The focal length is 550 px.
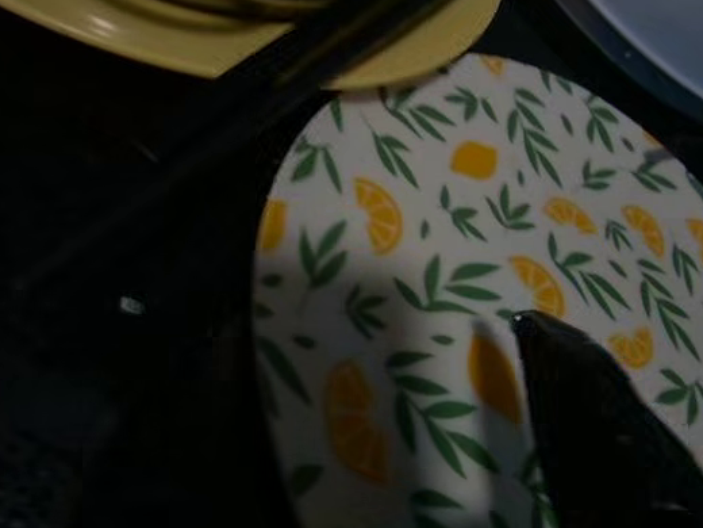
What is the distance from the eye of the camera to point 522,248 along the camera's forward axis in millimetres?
158

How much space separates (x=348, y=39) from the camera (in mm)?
128

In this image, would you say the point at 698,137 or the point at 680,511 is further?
the point at 698,137

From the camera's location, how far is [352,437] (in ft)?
0.330

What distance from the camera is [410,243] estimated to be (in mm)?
132

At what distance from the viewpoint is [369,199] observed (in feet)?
0.438

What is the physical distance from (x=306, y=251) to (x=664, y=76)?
0.173m

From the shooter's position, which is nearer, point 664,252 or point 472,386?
point 472,386

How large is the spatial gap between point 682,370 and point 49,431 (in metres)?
0.166

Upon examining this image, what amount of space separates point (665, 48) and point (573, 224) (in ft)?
0.346

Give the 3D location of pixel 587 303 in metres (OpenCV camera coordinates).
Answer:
(0.069, 0.012, 0.161)

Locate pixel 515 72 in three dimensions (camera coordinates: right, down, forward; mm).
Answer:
(54, -63, 182)

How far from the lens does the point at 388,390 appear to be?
0.116m

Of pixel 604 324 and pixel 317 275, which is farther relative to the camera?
pixel 604 324

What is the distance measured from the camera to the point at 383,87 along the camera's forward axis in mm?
149

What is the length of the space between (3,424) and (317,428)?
2.04 inches

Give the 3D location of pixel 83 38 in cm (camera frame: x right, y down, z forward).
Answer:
(-5.1, -4.3, 10.4)

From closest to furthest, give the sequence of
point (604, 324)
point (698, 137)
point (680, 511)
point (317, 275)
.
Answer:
point (680, 511) < point (317, 275) < point (604, 324) < point (698, 137)

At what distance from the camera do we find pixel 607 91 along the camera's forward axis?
21.5cm

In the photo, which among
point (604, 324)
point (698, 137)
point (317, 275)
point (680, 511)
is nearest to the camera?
point (680, 511)

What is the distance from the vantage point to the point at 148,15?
11.5cm

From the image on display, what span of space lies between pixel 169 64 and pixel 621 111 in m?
0.175

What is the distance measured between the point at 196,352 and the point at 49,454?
0.028 metres
